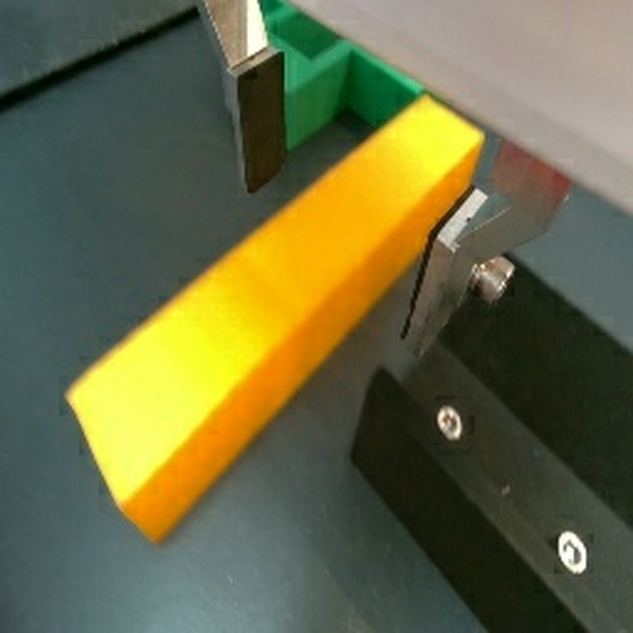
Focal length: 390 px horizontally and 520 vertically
(1) From where this photo was taken, how far away is the spot at 374,436? Reply in plain English.
Solution: Relative to the camera, the spot at 374,436 sits at a depth of 13.0 cm.
(2) Depth to the spot at 406,310, please. Reply in plain English.
Solution: The spot at 406,310 lies at roughly 18.9 cm from the camera.
(3) How far does the camera sit from the spot at 124,53? Reply in plain English.
Solution: From the viewpoint of this photo, the spot at 124,53 is 28.6 cm away.
(4) From where this photo was taken, how far away is the spot at 332,218? Reply in plain English.
Solution: Relative to the camera, the spot at 332,218 sits at a depth of 16.3 cm.
(5) The spot at 406,310 and the spot at 377,283: distance? Reply in plain English.
Solution: The spot at 406,310 and the spot at 377,283 sit about 2.1 cm from each other.
(6) How far is the spot at 611,522 from me, looking through this camera? Reply in plain English.
Solution: From the viewpoint of this photo, the spot at 611,522 is 14.1 cm away.
(7) Which is nearer to us in this shot, the spot at 377,283 or the spot at 545,352? Reply in plain English.
Solution: Between the spot at 377,283 and the spot at 545,352, the one that comes first in depth is the spot at 545,352.
(8) Calculate the distance from the spot at 374,436 to the spot at 124,53. Reply in plain English.
Solution: The vector from the spot at 374,436 to the spot at 124,53 has a length of 28.5 cm.
